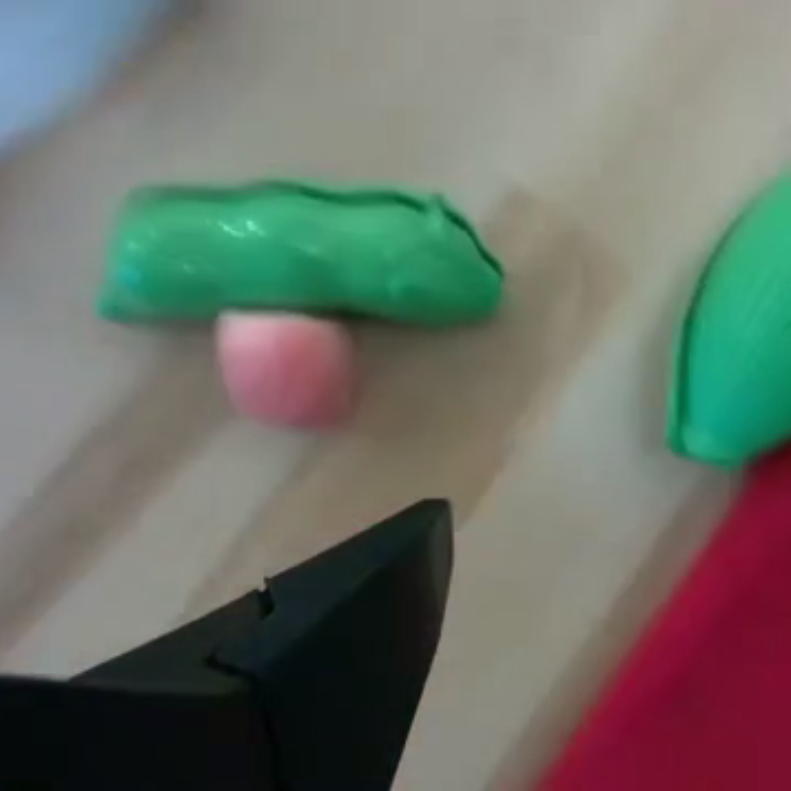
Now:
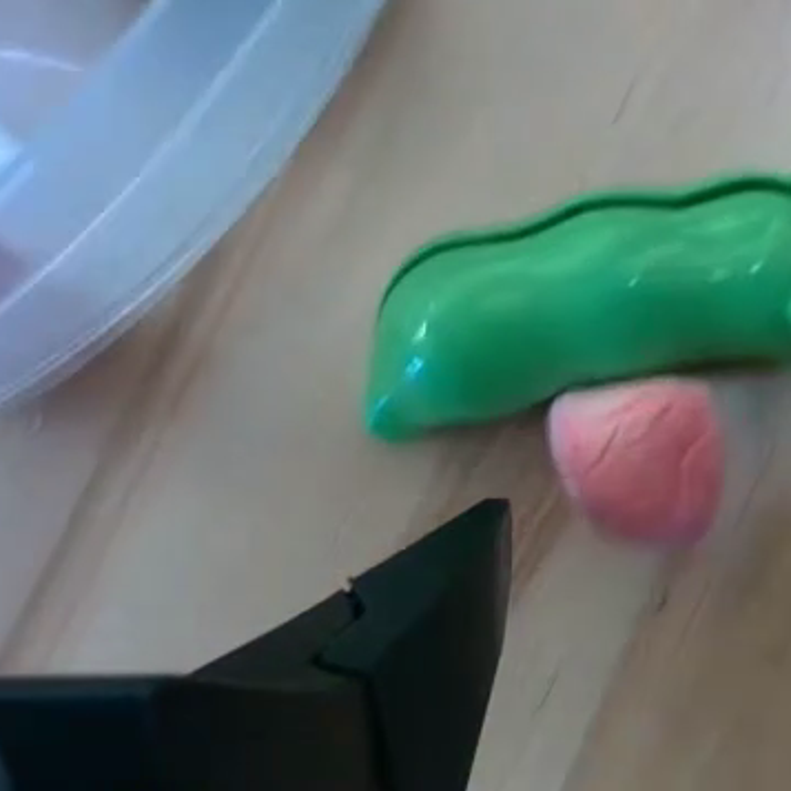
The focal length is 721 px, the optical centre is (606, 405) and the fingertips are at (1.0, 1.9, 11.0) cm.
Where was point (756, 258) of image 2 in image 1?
[382, 247]
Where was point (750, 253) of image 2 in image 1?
[379, 243]
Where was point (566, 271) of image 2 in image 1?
[247, 228]
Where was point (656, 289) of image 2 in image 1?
[307, 253]
